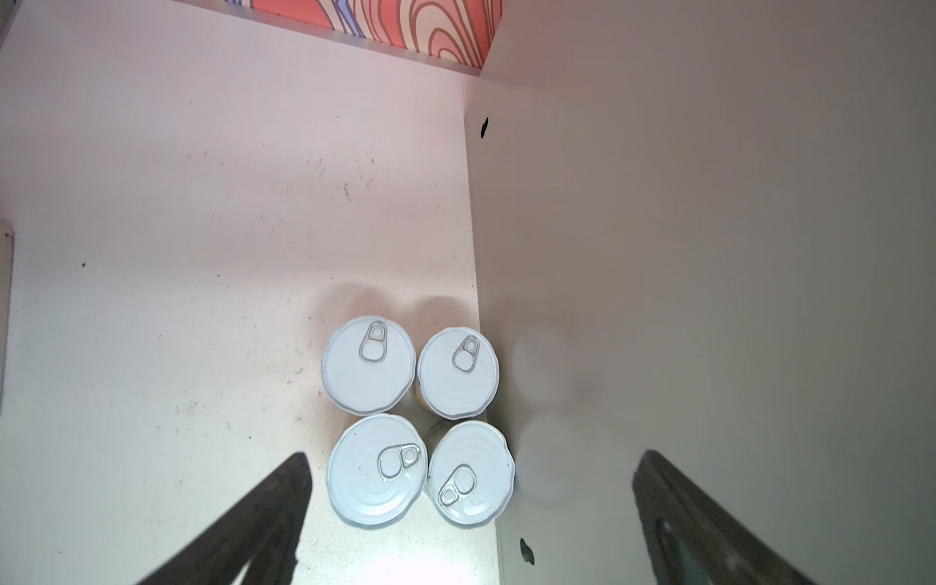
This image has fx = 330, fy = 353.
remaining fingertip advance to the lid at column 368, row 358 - 15.6 cm
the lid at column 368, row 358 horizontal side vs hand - Left
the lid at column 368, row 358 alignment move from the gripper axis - Left 8.2 cm, down 8.2 cm
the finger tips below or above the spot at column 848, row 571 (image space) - Above
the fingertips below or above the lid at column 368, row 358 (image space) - Below
